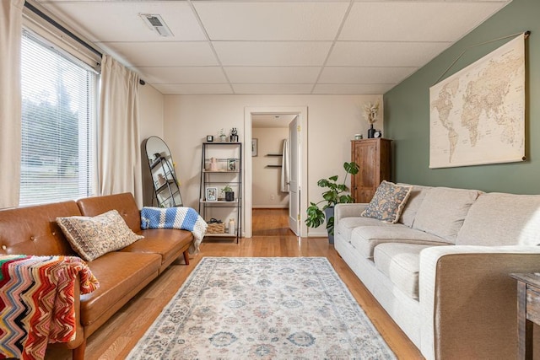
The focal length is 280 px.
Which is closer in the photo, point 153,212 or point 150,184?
point 153,212

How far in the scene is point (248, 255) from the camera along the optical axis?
353 centimetres

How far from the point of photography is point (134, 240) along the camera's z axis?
255cm

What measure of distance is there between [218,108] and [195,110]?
0.39 meters

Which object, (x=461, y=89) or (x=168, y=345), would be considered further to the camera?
(x=461, y=89)

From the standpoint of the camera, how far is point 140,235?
2775 millimetres

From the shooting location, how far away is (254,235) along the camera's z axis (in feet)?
15.6

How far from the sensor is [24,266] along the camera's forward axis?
4.16ft

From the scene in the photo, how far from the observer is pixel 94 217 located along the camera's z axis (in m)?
2.29

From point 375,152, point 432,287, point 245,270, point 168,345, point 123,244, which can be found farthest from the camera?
point 375,152

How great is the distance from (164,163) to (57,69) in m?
1.90

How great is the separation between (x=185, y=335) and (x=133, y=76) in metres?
3.03

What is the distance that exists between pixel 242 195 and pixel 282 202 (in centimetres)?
370

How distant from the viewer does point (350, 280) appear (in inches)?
107

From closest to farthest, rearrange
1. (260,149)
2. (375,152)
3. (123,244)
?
(123,244)
(375,152)
(260,149)

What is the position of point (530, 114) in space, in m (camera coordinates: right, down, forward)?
(1.79, -0.45, 1.94)

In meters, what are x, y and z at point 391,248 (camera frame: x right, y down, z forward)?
(0.88, 0.50, 2.04)

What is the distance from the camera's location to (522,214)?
1.66 meters

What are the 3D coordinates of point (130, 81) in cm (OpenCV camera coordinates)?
(-167, -118, 337)

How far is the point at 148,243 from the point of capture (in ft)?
8.35

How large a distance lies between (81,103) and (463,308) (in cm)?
346

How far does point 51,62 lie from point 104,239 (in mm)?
1615

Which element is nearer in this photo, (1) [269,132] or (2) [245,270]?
(2) [245,270]
